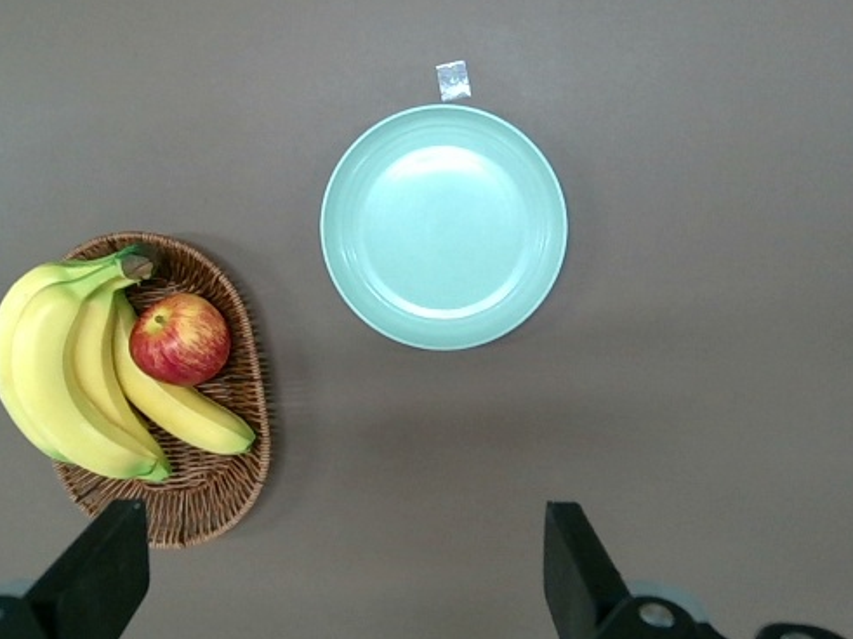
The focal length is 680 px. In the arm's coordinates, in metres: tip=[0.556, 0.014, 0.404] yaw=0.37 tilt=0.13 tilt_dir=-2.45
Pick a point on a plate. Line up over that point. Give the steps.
Plate: at (445, 209)
Going straight down, the gripper lands at: (439, 273)
Offset right in the picture ≈ 0.005 m
Offset up in the picture ≈ 0.053 m
Picture right, in the arm's axes = (cos(yaw), sin(yaw)) = (cos(0.37), sin(0.37)) = (0.932, 0.362)
Picture up, in the arm's axes = (-sin(yaw), cos(yaw)) = (-0.362, 0.932)
Move = offset right × picture right + offset up × picture up = 0.005 × (0.932, 0.362) + 0.053 × (-0.362, 0.932) = (-0.015, 0.051) m
Goal = tip + move = (0.556, 0.014) + (-0.015, 0.051) = (0.541, 0.065) m
Distance to move = √((-0.015)² + 0.051²) = 0.053 m
Already lined up (within 0.02 m)? 0.053 ≥ 0.02, so no
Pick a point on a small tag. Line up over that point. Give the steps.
Small tag: at (452, 72)
Going straight down, the gripper lands at: (439, 273)
Offset right in the picture ≈ 0.011 m
Offset up in the picture ≈ 0.164 m
Picture right, in the arm's axes = (cos(yaw), sin(yaw)) = (cos(0.37), sin(0.37)) = (0.932, 0.362)
Picture up, in the arm's axes = (-sin(yaw), cos(yaw)) = (-0.362, 0.932)
Move = offset right × picture right + offset up × picture up = 0.011 × (0.932, 0.362) + 0.164 × (-0.362, 0.932) = (-0.049, 0.157) m
Goal = tip + move = (0.556, 0.014) + (-0.049, 0.157) = (0.507, 0.171) m
Distance to move = √((-0.049)² + 0.157²) = 0.164 m
Already lined up (within 0.02 m)? 0.164 ≥ 0.02, so no
